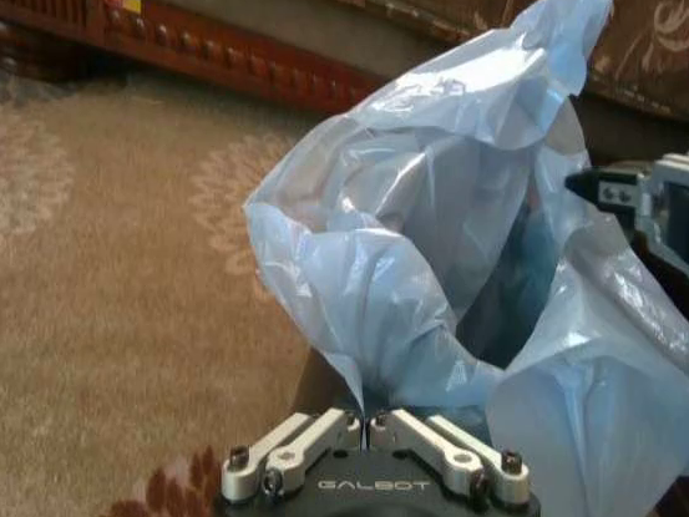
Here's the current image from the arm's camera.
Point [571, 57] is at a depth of 298 mm.
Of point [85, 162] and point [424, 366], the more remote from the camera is point [85, 162].
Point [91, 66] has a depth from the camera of 844 mm.
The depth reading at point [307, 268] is 225 mm.
